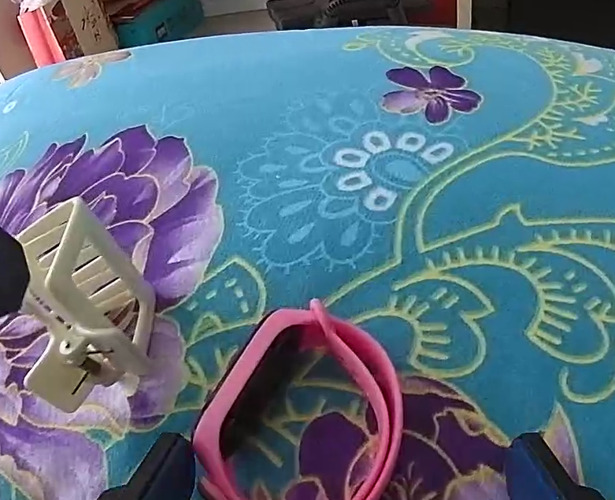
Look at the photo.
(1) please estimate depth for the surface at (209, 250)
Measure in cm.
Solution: Its depth is about 16.9 centimeters.
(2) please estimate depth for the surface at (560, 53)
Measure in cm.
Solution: Its depth is about 20.9 centimeters.
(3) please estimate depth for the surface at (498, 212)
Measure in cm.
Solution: Its depth is about 15.3 centimeters.
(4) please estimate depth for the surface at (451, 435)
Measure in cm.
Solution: Its depth is about 11.3 centimeters.
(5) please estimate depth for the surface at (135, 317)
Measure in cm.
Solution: Its depth is about 15.4 centimeters.
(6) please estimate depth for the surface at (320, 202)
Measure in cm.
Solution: Its depth is about 17.1 centimeters.
